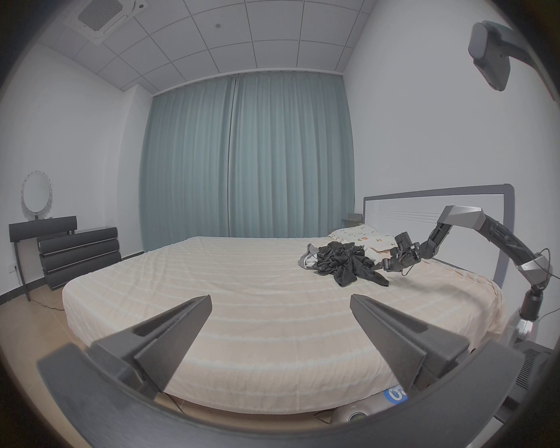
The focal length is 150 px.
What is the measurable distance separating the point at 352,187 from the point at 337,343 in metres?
2.02

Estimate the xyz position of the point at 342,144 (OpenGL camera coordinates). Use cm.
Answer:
(87.7, 109.9, -186.0)

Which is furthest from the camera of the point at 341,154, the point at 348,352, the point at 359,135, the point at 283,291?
the point at 341,154

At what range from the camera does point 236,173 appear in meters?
1.91

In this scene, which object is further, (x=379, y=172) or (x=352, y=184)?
(x=352, y=184)

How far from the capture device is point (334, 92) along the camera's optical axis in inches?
69.47

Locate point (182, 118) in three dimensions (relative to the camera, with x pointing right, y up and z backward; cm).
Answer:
(-150.9, 164.4, -182.4)

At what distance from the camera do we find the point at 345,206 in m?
1.98

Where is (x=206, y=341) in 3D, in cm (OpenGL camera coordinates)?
(-18.1, -29.4, -29.5)

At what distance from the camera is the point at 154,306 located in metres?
0.38

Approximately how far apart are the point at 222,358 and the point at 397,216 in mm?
1409

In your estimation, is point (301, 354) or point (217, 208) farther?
point (217, 208)

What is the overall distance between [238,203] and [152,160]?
5.570 ft

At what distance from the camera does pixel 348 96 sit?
1726 mm

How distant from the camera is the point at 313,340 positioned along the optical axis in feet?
1.03

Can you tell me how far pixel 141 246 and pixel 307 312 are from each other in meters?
2.94

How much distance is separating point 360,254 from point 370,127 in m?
1.49

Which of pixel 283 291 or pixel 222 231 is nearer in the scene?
pixel 283 291

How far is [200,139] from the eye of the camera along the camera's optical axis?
186.1 cm

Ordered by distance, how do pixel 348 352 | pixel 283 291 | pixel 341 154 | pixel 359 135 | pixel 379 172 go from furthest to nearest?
pixel 341 154 > pixel 359 135 > pixel 379 172 > pixel 283 291 > pixel 348 352

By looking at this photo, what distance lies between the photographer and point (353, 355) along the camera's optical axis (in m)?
0.25

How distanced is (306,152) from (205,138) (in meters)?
1.44

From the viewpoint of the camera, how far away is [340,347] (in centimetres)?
28.3
